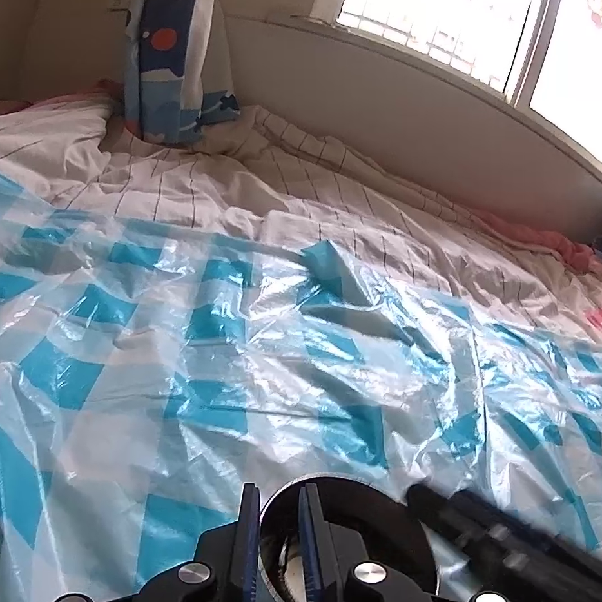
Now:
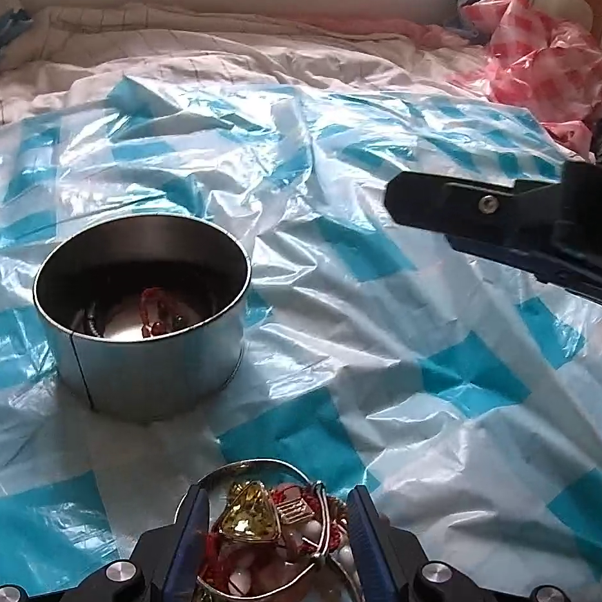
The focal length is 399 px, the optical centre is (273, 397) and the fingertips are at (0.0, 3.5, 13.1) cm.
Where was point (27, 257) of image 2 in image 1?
[215, 446]
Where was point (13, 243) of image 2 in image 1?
[200, 416]
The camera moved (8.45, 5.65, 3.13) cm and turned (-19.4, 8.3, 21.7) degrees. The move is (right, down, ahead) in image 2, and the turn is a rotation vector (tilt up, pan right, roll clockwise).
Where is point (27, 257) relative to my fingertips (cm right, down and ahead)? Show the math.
Same point in image 1: (215, 446)
Lens distortion: too large to triangulate
Depth by eye: about 20.8 cm
Right of the camera: about -15.7 cm
Down from the camera: about -8.9 cm
Offset = (right, down, depth) - fingertips = (-15.7, -8.9, 20.8) - (0.0, 3.5, 13.1) = (-15.7, -12.4, 7.7) cm
If I closed now, would that point be between the fingertips? no
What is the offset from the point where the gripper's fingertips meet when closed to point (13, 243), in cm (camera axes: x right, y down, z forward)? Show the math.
Same point in image 1: (200, 416)
Lens distortion: too large to triangulate
Depth by eye: about 21.6 cm
Right of the camera: about -17.8 cm
Down from the camera: about -10.5 cm
Offset = (right, down, depth) - fingertips = (-17.8, -10.5, 21.6) - (0.0, 3.5, 13.1) = (-17.8, -14.0, 8.5) cm
If I closed now, would that point be between the fingertips? no
